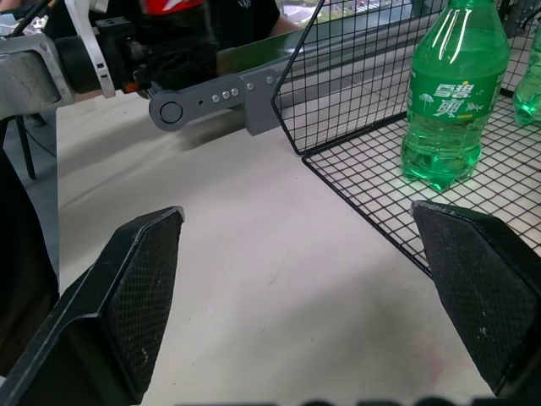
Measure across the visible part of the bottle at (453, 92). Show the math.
Physical span ~ 6.0 cm
Edges: (410, 79), (493, 104)
Span in pixels = sqrt((493 - 410)**2 + (104 - 79)**2) = 87 px
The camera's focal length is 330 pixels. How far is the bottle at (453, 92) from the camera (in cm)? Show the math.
Distance from the camera = focal length * physical span / span in pixels = 330 * 6.0 / 87 = 22.8 cm
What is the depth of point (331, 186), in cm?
29.5
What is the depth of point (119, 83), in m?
0.29
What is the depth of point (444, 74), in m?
0.22
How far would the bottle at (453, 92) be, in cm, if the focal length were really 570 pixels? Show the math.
Distance from the camera = focal length * physical span / span in pixels = 570 * 6.0 / 87 = 39.3 cm
